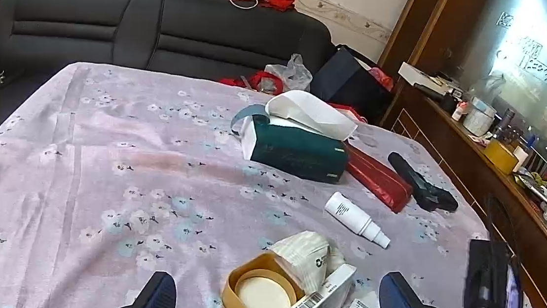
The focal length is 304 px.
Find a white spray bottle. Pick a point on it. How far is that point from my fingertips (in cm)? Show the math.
Where the fingertips would meet: at (278, 273), depth: about 13.1 cm
White spray bottle: at (355, 218), depth: about 38.5 cm
Forward = object depth - fingertip depth = 38.5 - 13.1 = 25.4 cm
Right of the fingertips: about 10.0 cm
Down from the fingertips: about -0.2 cm
Distance = sqrt(forward^2 + right^2 + down^2) = sqrt(25.4^2 + 10.0^2 + (-0.2)^2) = 27.3 cm
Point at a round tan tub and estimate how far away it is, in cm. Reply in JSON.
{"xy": [264, 298], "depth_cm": 27.1}
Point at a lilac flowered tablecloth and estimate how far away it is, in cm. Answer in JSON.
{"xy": [83, 187], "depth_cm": 28.7}
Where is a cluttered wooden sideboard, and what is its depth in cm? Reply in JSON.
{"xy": [527, 211], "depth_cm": 57.6}
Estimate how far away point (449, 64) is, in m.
1.11
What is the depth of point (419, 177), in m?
0.56
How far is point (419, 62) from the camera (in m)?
1.15
